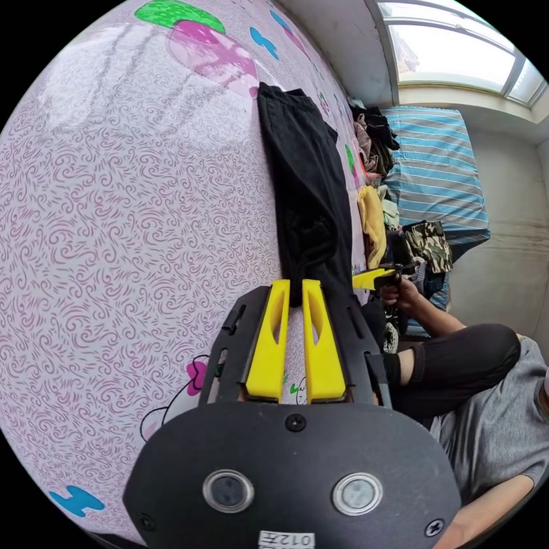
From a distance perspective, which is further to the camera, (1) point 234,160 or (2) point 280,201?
(2) point 280,201

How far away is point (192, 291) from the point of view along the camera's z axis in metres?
0.100

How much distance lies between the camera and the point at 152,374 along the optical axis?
73 mm

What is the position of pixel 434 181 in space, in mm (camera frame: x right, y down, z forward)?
(1101, -678, 872)

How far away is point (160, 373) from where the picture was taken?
3.03 inches

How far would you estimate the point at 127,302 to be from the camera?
0.227 feet

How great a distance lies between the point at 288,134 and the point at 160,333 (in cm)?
22.7

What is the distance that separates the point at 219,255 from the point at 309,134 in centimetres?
22.4

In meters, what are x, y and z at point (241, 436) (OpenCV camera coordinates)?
(-0.011, 0.047, 0.041)

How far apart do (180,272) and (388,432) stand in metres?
0.115

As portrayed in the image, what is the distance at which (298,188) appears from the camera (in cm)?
17.1

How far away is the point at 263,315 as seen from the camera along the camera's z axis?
0.093 meters

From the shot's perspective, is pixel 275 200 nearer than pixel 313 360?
No

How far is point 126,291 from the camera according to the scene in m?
0.069

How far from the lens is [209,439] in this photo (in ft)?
0.129

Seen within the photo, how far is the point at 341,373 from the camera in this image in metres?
0.063

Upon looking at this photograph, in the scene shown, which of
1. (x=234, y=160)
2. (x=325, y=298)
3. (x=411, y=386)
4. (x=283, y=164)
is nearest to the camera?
(x=325, y=298)

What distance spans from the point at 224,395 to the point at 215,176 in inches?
4.98

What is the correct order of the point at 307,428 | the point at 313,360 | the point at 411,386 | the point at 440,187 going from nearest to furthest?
1. the point at 307,428
2. the point at 313,360
3. the point at 411,386
4. the point at 440,187

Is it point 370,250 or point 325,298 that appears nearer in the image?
point 325,298

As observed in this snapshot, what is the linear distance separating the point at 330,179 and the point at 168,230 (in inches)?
10.08

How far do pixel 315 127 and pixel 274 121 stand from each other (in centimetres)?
10.7

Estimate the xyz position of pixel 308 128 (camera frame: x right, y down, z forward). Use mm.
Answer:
(43, -206, 208)
